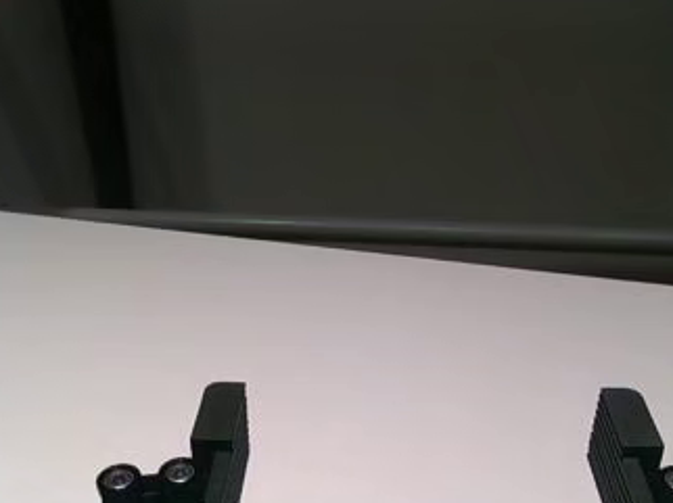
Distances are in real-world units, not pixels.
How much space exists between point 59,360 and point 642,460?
302 millimetres

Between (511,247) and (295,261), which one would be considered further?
(511,247)

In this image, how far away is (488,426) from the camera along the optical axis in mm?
335

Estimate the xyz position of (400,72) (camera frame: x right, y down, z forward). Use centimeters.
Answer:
(7.0, -19.4, 90.9)

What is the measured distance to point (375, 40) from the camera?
35.32 inches

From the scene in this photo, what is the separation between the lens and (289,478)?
31.2 cm

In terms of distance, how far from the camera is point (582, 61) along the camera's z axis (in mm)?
877

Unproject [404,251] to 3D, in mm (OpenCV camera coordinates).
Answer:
(68, 1, 823)

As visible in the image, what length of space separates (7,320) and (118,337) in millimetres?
62

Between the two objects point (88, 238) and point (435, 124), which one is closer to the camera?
point (88, 238)

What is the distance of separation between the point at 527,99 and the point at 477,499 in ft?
2.21

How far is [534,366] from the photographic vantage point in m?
0.37

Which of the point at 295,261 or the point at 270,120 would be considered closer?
the point at 295,261

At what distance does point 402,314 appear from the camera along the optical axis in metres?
0.42

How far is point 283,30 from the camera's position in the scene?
90.8 cm

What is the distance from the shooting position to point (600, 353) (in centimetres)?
38.1

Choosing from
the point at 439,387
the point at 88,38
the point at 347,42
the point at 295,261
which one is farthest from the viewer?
the point at 88,38

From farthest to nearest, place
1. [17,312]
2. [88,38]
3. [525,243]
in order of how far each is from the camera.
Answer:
[88,38]
[525,243]
[17,312]

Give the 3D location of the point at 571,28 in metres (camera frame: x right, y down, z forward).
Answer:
(0.245, -0.231, 0.863)

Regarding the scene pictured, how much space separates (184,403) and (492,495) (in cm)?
13.7

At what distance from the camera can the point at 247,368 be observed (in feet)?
1.24

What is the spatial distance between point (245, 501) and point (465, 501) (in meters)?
0.08

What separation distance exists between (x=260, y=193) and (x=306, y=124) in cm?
10.6
